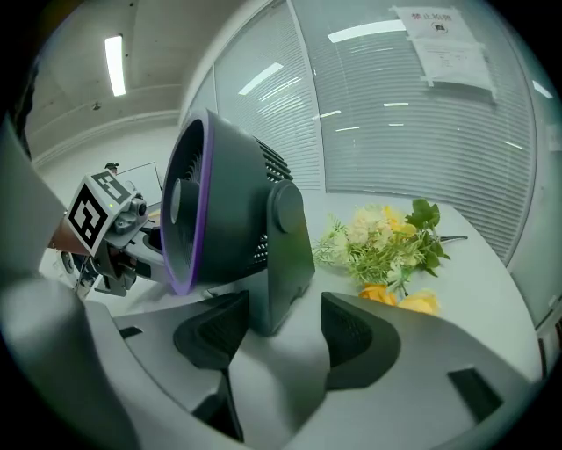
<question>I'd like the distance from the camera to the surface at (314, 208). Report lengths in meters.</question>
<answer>Approx. 0.441 m</answer>
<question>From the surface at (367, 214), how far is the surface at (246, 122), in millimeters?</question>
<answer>Approx. 1205 mm</answer>
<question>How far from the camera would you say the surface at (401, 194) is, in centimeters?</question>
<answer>Approx. 46.6 cm</answer>
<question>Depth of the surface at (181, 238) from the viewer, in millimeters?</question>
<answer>Approx. 134 mm</answer>
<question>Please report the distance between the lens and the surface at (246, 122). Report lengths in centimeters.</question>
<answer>Approx. 89.0 cm</answer>
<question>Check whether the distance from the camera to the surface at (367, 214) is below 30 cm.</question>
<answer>Yes</answer>
